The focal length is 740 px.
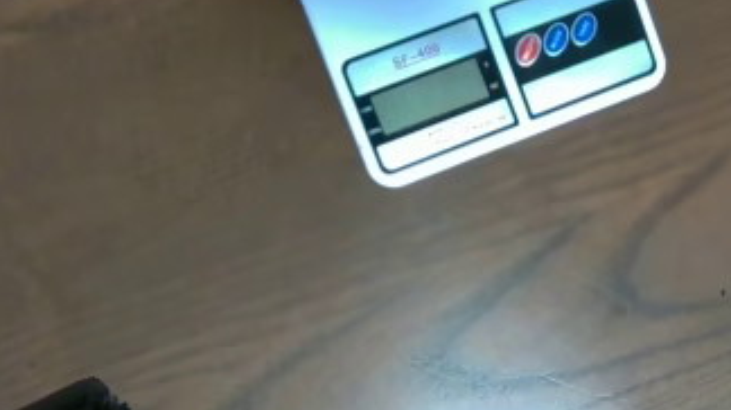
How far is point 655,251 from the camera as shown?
1.137 ft

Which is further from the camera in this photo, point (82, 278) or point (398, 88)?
point (82, 278)

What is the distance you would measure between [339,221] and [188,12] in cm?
12.3

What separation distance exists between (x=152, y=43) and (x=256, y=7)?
5.1 cm

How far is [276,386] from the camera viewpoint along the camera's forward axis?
0.357 m

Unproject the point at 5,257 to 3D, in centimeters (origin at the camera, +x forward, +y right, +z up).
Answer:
(36.6, -16.1, -2.4)

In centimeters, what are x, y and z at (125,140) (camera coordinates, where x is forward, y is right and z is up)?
(36.3, -11.0, 3.1)

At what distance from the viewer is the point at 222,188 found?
14.17 inches

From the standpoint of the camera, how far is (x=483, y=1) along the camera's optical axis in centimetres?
33.1

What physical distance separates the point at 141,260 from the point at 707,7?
0.302 meters

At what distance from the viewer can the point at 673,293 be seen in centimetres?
34.6

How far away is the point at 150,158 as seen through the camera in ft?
1.189

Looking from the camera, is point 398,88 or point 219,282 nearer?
point 398,88

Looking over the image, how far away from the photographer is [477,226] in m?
0.352

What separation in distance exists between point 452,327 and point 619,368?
3.33 inches

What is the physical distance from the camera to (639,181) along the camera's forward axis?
13.68 inches

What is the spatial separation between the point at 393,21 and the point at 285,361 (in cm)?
16.6

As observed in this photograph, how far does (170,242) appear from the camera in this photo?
36.1cm

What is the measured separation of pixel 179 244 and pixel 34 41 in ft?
0.380

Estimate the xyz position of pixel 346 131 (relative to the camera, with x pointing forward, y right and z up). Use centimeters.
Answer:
(35.7, -0.8, 3.5)
